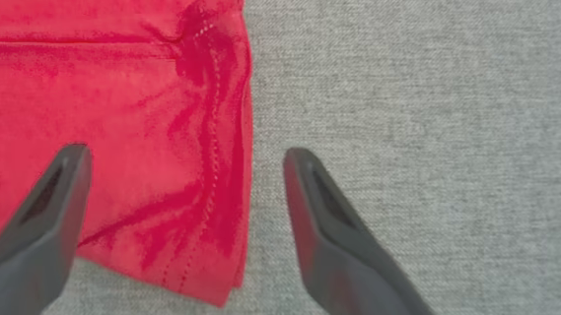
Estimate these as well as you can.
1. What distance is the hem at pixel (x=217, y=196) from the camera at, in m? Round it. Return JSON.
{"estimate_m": 0.14}
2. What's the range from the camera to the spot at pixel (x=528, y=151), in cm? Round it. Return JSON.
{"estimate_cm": 16}
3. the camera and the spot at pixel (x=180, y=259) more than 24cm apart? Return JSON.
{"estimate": false}
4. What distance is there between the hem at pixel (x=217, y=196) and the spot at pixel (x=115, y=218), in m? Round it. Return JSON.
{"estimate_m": 0.03}
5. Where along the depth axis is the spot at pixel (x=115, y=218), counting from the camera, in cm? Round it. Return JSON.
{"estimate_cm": 14}
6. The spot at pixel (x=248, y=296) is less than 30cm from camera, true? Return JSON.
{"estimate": true}
